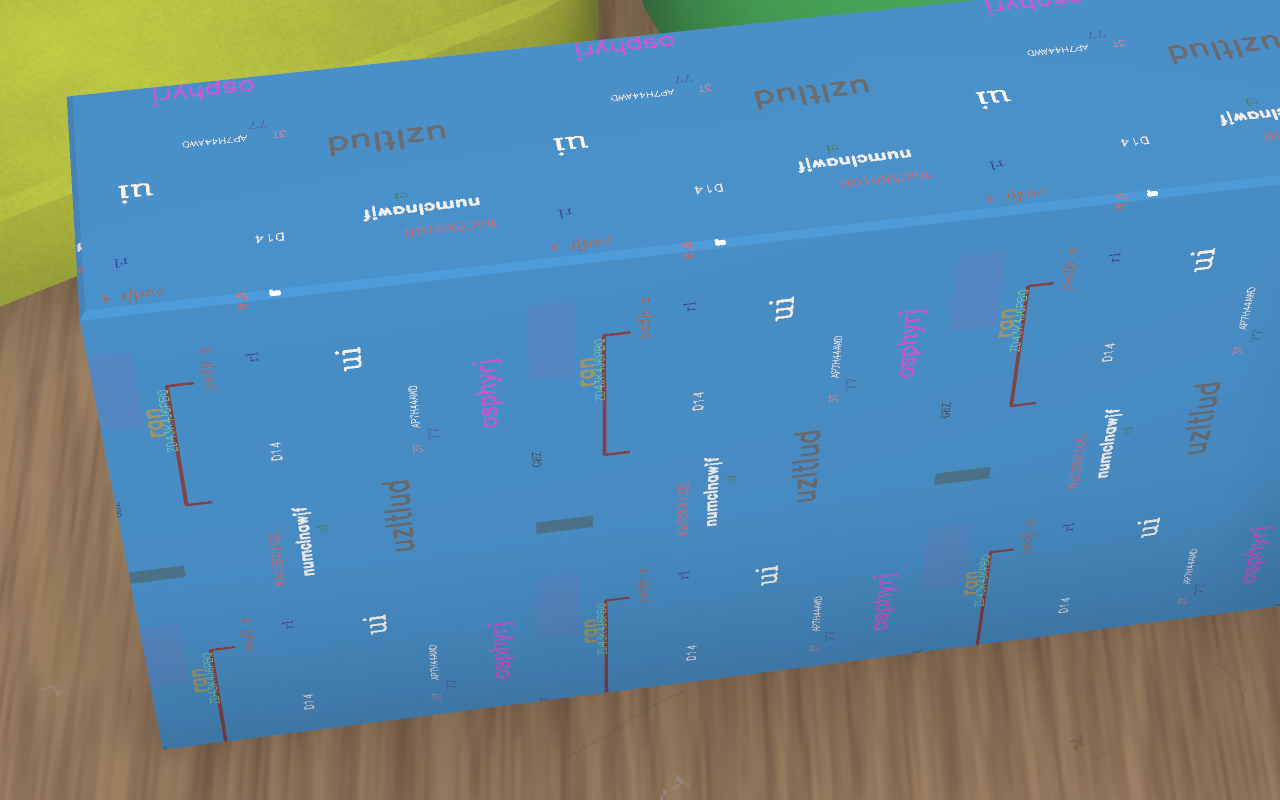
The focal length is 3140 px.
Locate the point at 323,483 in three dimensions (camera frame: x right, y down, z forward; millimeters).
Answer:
(-41, 11, 406)

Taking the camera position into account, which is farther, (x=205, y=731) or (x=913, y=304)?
(x=205, y=731)

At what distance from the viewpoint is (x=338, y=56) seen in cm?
53.6

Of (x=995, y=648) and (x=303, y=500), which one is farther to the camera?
(x=995, y=648)

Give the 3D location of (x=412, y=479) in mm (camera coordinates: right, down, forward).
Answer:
(-30, 10, 409)

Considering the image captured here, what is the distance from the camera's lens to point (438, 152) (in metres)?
0.40

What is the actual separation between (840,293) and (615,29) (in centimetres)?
16.1

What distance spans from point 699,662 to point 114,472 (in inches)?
3.75

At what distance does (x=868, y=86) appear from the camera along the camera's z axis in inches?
15.86

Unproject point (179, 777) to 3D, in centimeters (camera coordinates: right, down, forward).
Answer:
(-6.5, 5.3, 44.2)

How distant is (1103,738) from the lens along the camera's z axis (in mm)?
447

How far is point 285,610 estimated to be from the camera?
425 millimetres

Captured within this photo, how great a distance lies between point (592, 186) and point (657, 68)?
0.02 m

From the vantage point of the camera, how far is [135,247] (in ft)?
1.26

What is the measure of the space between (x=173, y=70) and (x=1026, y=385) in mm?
185

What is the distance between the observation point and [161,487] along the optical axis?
0.40 meters

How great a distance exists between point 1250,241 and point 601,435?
87 millimetres

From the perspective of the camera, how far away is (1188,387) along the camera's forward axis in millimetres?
420

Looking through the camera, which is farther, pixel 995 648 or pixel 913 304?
pixel 995 648

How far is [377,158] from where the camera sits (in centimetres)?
39.4

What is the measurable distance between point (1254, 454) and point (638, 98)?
102 mm
